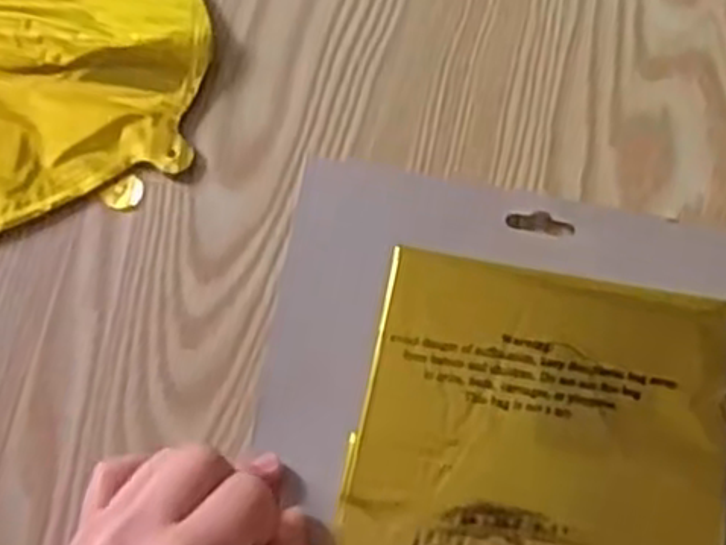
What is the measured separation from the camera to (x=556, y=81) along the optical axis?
0.431 m

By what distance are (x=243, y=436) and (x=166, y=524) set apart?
0.068 m

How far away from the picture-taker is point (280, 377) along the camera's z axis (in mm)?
396

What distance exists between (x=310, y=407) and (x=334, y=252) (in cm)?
6.2

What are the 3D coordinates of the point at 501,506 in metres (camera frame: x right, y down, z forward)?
(0.051, 0.086, 0.373)

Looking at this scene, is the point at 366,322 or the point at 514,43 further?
the point at 514,43

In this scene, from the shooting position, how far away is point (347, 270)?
15.91 inches

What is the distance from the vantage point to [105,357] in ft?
1.325

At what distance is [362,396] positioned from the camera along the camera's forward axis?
390mm

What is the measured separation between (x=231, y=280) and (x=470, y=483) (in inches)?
4.89

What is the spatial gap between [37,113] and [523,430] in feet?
0.776

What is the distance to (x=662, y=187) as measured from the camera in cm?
41.4

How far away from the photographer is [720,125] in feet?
1.384

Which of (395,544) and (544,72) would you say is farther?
(544,72)

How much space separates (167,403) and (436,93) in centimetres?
16.9

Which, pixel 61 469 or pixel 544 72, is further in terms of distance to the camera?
pixel 544 72

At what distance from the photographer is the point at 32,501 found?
38.8cm

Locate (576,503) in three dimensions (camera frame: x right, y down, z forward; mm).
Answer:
(79, 85, 373)

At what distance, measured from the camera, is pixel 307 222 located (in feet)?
1.360

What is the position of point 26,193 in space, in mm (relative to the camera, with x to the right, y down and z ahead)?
(-136, -32, 424)
